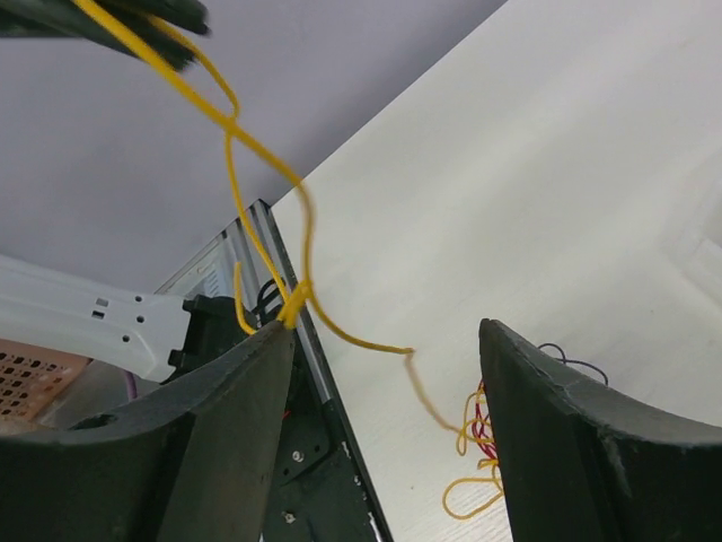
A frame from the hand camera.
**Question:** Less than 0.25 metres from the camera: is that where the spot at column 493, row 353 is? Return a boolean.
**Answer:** true

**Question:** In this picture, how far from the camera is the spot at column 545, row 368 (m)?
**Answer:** 0.099 metres

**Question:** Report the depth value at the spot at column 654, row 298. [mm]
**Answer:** 353 millimetres

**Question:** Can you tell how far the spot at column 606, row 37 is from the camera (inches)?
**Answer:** 19.3 inches

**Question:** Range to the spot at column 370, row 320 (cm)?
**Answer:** 50.5 centimetres

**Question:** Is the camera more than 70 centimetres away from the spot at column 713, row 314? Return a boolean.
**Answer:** false

